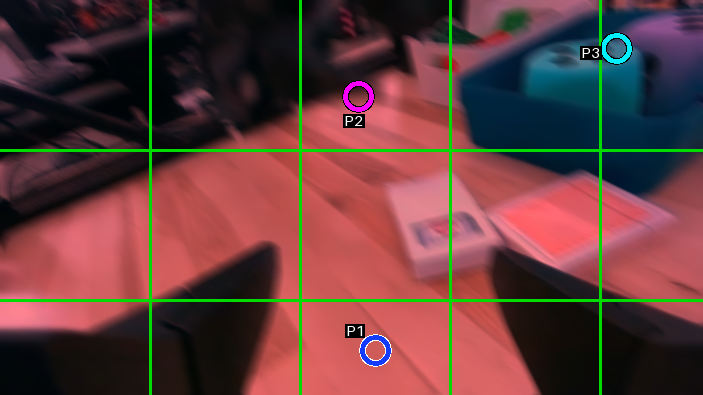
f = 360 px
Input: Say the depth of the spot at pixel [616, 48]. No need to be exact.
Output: Roughly 284 mm
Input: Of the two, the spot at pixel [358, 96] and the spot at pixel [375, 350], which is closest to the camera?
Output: The spot at pixel [375, 350]
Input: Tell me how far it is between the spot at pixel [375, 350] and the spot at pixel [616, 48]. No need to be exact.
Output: Roughly 299 mm
